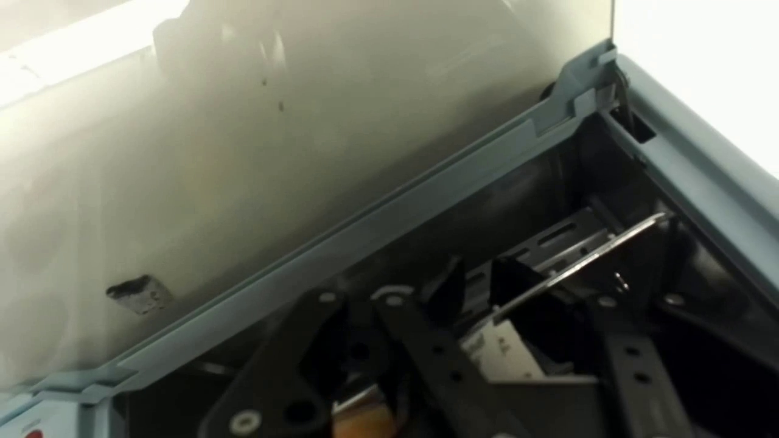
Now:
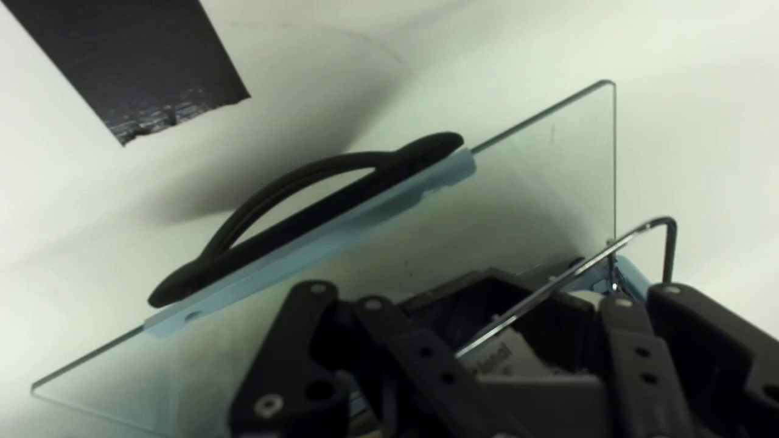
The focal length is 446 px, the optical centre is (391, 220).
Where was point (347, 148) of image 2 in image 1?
out of view
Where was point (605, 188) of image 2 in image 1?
out of view
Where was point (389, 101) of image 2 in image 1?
out of view
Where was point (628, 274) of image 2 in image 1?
[632, 78]
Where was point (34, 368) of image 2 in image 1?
out of view
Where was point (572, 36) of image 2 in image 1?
out of view
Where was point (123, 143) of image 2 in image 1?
out of view
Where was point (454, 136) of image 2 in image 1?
out of view
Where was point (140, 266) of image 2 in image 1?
out of view
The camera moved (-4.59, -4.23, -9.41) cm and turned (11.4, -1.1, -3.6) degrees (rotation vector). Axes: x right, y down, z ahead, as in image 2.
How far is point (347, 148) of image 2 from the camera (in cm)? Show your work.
Match in image 1: out of view, so can't triangulate
Depth ≈ 19.5 cm
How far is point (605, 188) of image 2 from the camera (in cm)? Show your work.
Match in image 1: out of view, so can't triangulate
Depth ≈ 26.7 cm
